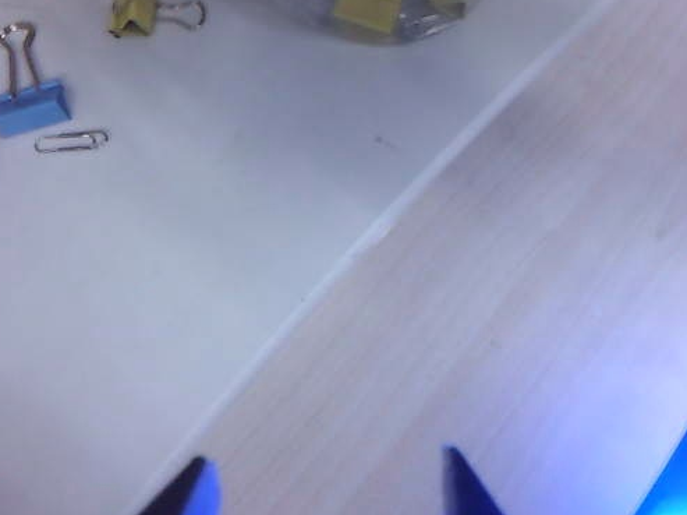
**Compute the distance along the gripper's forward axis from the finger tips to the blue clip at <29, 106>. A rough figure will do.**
167 millimetres

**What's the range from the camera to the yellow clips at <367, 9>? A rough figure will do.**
265 millimetres

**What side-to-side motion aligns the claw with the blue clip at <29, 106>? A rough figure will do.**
left by 130 millimetres

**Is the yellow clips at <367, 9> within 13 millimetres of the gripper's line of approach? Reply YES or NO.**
NO

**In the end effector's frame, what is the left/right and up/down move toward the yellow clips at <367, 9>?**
left by 3 millimetres; up by 27 millimetres

